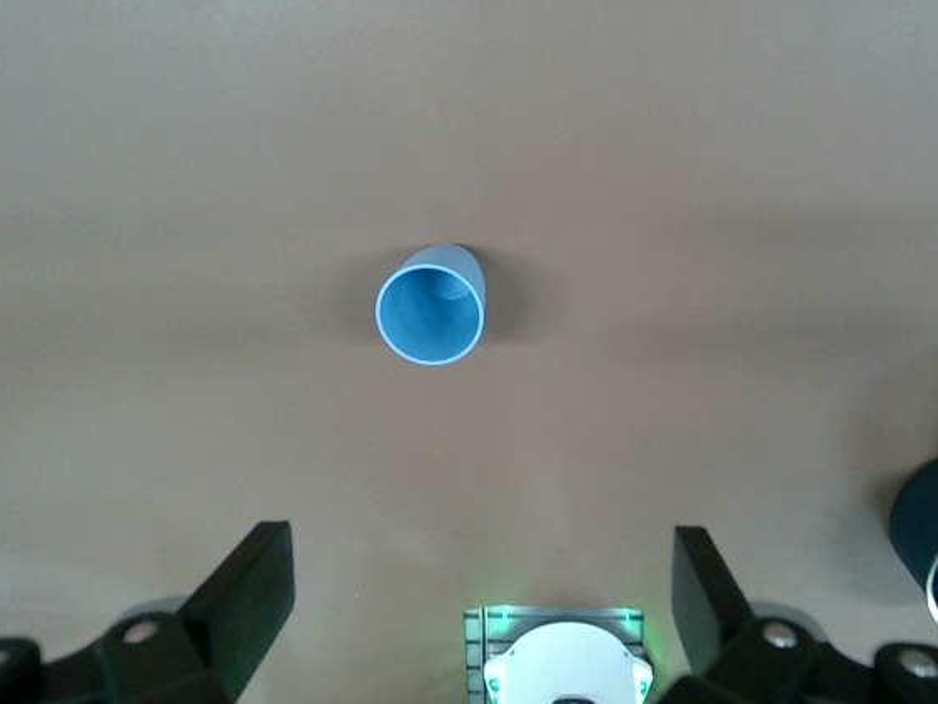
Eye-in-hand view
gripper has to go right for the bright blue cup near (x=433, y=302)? No.
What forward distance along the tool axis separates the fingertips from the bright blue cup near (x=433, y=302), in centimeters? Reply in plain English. The along-axis distance from the fingertips to the bright blue cup near (x=433, y=302) works out to 38.8 cm.
